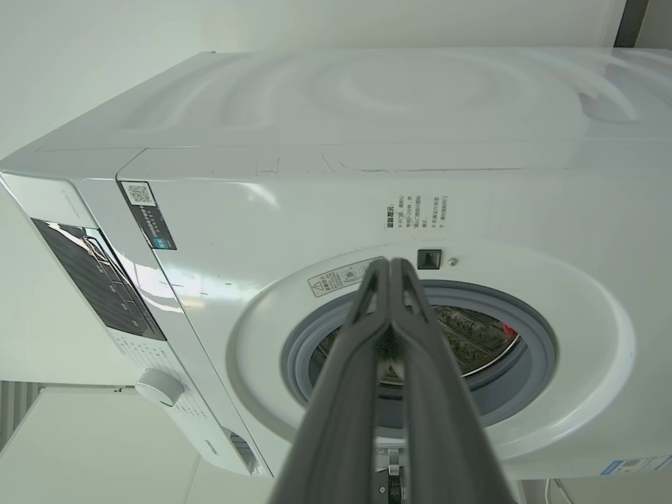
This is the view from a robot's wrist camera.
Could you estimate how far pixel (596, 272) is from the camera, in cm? around 30.0 cm
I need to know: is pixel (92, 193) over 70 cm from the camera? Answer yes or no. no
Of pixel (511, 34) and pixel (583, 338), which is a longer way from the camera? pixel (511, 34)
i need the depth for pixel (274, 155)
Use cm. around 30.0 cm
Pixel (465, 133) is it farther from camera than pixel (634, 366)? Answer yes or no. no
